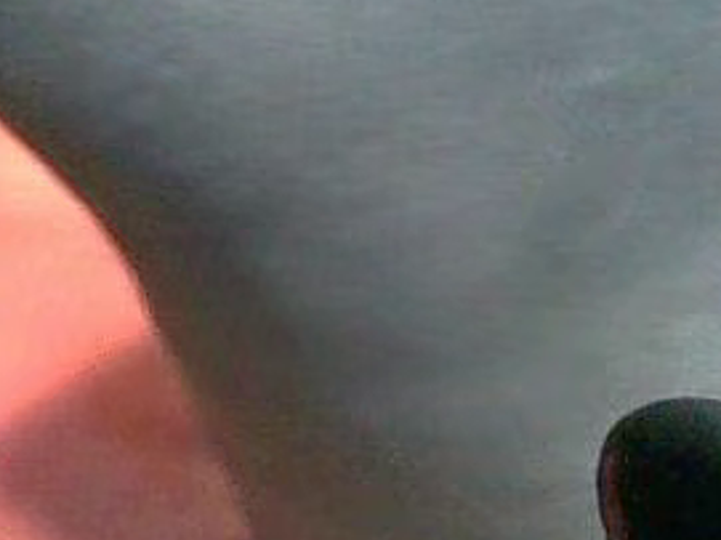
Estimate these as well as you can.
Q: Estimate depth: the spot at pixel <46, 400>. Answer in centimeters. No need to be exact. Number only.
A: 44
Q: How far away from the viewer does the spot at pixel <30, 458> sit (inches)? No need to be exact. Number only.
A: 17
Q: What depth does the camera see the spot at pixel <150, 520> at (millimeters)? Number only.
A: 437
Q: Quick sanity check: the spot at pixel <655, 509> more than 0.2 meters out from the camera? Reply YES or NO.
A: NO
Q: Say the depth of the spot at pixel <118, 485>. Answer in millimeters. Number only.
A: 437
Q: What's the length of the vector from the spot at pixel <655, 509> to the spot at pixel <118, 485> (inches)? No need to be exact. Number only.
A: 15
